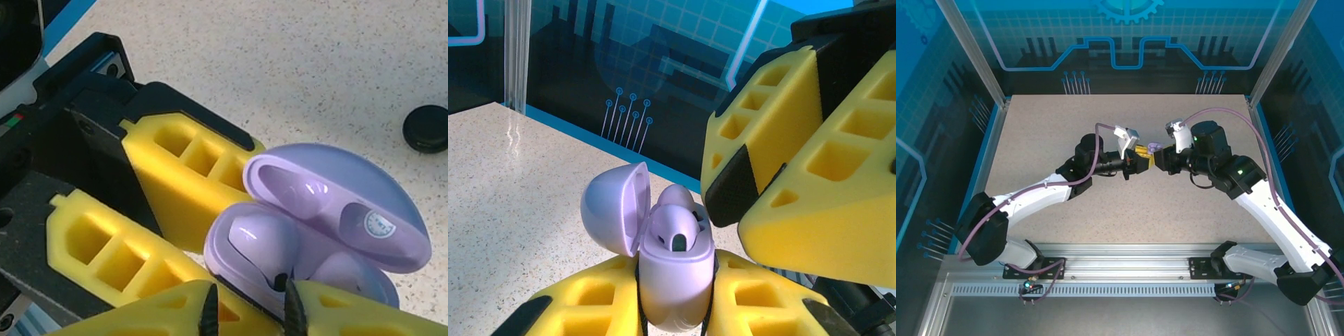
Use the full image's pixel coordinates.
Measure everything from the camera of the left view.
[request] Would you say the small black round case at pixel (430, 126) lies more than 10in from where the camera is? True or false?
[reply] true
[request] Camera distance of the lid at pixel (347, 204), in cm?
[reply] The camera is separated from the lid at pixel (347, 204) by 9.9cm.
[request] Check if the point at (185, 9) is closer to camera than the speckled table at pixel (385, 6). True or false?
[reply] false
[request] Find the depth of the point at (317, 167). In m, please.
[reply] From the lens, the point at (317, 167) is about 0.100m away.
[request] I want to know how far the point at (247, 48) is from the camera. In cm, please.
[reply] The point at (247, 48) is at a depth of 53.8cm.
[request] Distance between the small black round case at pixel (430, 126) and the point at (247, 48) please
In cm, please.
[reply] The distance of the small black round case at pixel (430, 126) from the point at (247, 48) is about 25.0cm.
